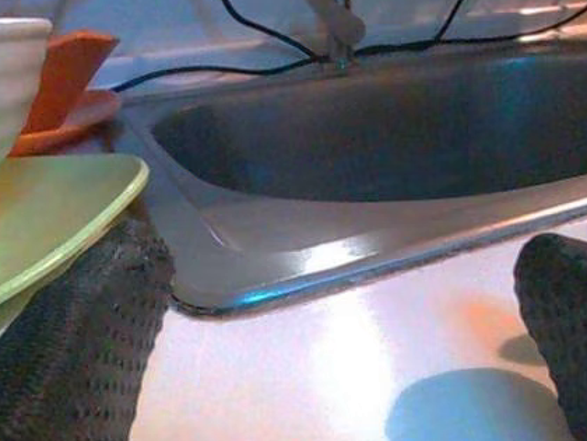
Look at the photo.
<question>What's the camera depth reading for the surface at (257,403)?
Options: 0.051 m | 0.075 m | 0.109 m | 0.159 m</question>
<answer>0.109 m</answer>
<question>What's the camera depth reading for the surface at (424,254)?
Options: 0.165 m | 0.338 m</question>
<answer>0.165 m</answer>
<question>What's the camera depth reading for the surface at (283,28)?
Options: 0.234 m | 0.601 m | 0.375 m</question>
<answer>0.601 m</answer>
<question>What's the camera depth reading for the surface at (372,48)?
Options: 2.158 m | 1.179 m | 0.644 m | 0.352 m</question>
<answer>0.644 m</answer>
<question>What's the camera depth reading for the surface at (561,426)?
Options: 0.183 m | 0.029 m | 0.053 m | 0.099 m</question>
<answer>0.099 m</answer>
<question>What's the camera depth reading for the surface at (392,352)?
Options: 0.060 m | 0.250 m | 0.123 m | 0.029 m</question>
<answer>0.123 m</answer>
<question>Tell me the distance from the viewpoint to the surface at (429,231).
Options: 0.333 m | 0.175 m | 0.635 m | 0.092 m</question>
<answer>0.175 m</answer>
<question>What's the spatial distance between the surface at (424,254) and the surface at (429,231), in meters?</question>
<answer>0.012 m.</answer>
